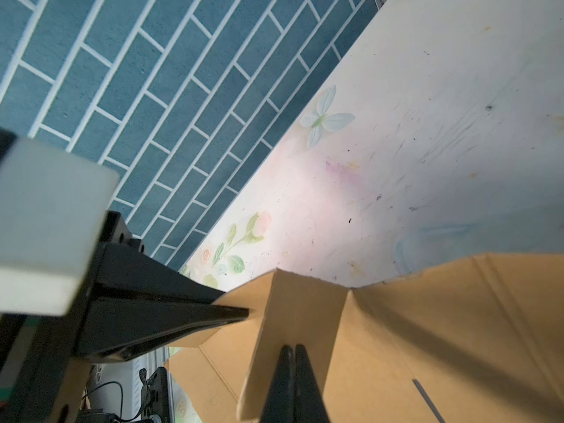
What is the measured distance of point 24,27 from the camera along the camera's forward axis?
31.2 cm

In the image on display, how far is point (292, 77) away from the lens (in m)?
0.48

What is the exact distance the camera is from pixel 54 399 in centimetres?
8.6

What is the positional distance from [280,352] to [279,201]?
0.32 metres

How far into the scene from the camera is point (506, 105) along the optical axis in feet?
0.77

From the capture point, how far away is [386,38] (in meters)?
0.38

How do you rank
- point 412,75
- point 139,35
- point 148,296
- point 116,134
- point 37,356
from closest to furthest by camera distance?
point 37,356
point 148,296
point 412,75
point 139,35
point 116,134

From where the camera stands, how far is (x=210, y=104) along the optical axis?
442 millimetres

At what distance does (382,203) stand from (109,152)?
0.44m

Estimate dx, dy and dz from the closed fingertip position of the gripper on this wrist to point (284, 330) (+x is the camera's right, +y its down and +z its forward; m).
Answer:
(-0.001, -0.009, 0.003)

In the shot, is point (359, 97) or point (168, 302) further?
point (359, 97)

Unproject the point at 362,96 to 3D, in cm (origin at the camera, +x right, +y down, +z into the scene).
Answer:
(12.6, -16.6, 37.0)

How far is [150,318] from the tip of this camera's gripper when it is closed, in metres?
0.07

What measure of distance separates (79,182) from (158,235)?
52.9 cm

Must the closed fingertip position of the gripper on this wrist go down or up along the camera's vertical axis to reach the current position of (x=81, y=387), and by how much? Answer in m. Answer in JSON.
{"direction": "down", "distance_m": 0.020}

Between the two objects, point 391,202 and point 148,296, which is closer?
point 148,296

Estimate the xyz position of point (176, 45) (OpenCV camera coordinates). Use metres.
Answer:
(-0.160, -0.235, 0.379)

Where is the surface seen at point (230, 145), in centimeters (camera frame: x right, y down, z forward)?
(-10.3, -12.5, 49.7)

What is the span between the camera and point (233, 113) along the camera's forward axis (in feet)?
1.53

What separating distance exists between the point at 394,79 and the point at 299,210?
22.3 centimetres

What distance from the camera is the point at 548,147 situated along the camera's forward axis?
20.1cm

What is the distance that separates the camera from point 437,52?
31.2cm

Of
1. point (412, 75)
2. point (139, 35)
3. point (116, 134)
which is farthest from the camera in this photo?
point (116, 134)

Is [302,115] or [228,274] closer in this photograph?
[228,274]

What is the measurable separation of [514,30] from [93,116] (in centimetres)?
55.6

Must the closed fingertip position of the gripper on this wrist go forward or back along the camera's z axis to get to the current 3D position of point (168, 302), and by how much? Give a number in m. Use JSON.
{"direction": "forward", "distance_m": 0.030}
